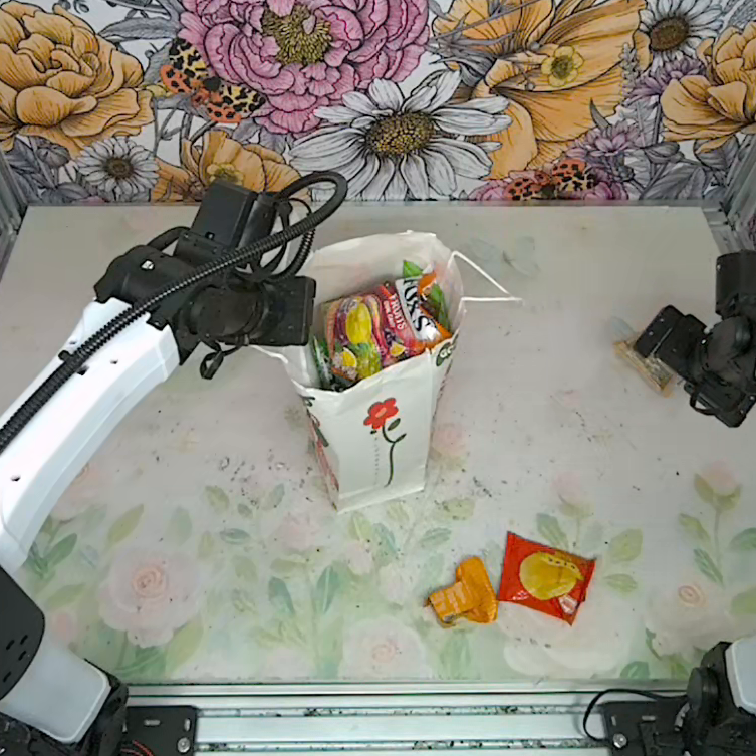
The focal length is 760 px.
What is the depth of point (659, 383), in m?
1.02
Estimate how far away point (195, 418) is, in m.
0.99
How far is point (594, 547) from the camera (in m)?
0.89
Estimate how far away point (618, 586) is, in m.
0.86
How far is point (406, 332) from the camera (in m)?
0.81
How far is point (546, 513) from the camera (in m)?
0.91
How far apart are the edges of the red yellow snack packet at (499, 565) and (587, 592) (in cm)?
9.8
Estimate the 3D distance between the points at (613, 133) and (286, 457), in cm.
69.9
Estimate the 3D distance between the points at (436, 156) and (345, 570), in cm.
63.8
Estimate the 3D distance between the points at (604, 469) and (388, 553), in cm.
29.5
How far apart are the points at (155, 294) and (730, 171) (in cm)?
106.8
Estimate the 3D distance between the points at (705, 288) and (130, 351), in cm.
59.7
